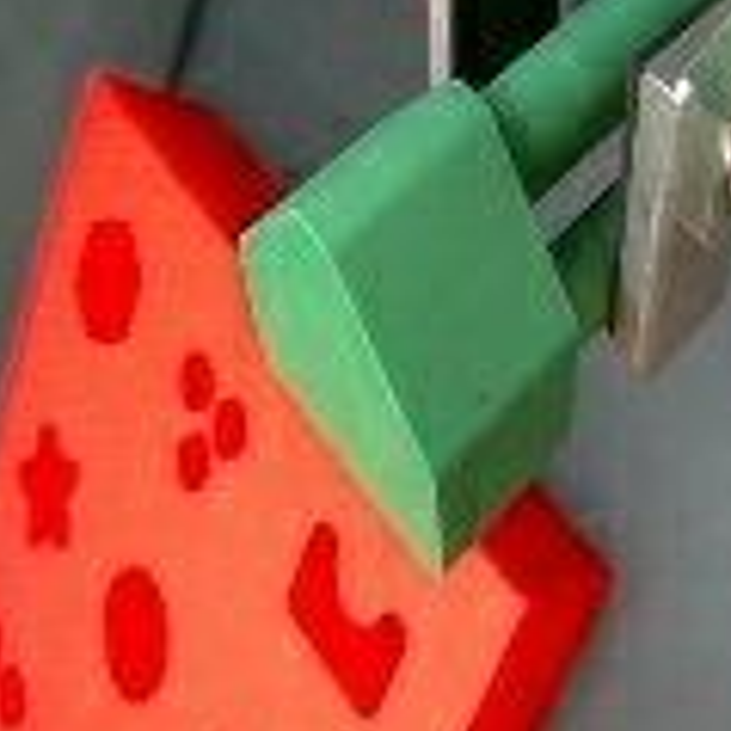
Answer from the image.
Query: Does point (482, 58) or point (605, 476) sit farther from the camera?
Options: point (605, 476) | point (482, 58)
Result: point (605, 476)
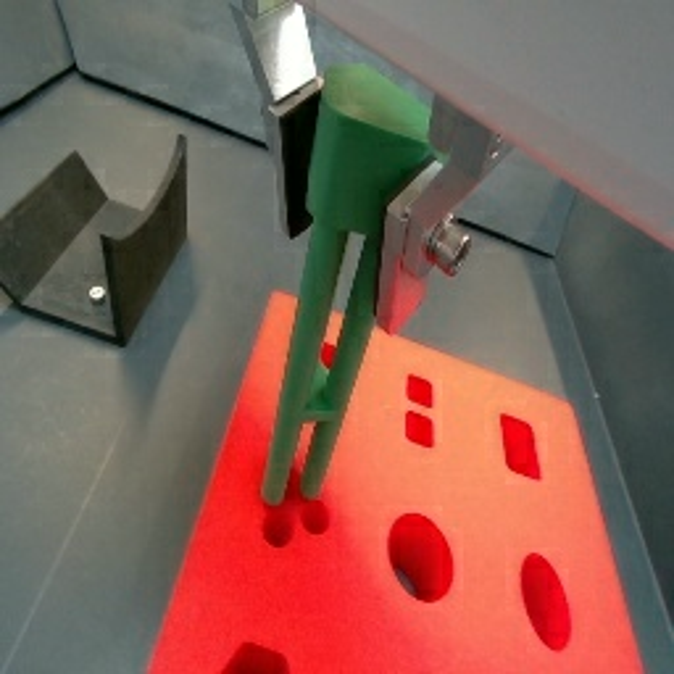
Query: Does point (190, 238) or point (103, 651) sit farther from the camera?
Options: point (103, 651) | point (190, 238)
Result: point (190, 238)
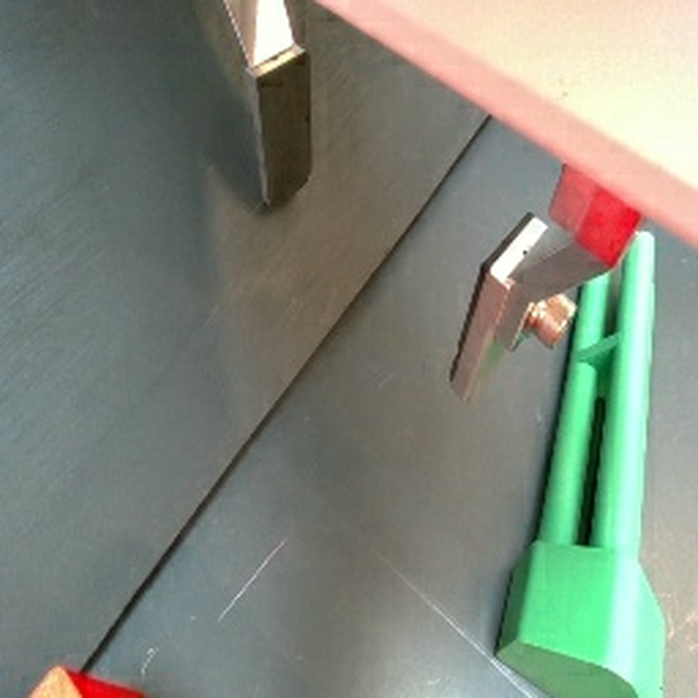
Query: Does point (407, 669) or point (353, 347) sit farther from the camera?
Options: point (353, 347) | point (407, 669)
Result: point (353, 347)
